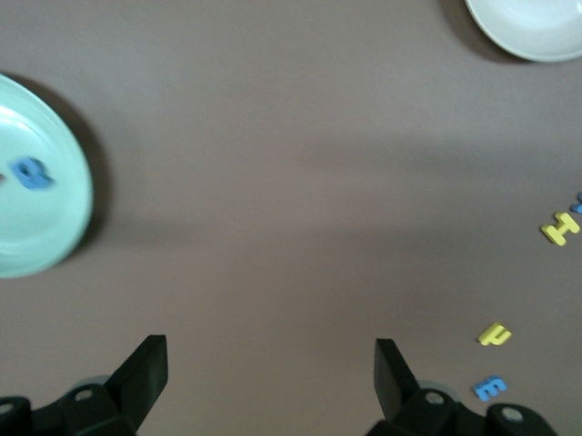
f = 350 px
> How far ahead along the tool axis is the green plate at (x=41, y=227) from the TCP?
7.8in
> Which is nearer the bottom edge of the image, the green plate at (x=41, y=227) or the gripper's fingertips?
the gripper's fingertips
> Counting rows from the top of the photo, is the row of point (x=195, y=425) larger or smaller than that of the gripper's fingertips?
larger
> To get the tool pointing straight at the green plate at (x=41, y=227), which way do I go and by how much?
9.8in left, 1.5in up
